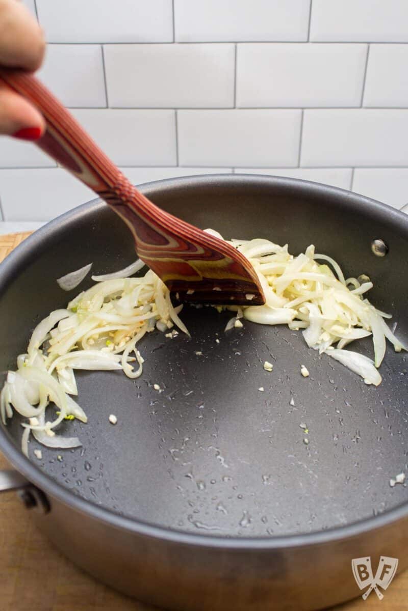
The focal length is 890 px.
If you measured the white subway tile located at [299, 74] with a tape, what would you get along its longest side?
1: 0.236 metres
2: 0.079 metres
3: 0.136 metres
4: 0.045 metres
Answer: 3: 0.136 metres
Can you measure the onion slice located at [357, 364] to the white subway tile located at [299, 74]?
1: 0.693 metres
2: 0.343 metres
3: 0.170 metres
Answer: 2: 0.343 metres
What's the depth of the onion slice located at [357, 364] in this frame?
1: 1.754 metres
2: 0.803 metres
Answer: 2: 0.803 metres
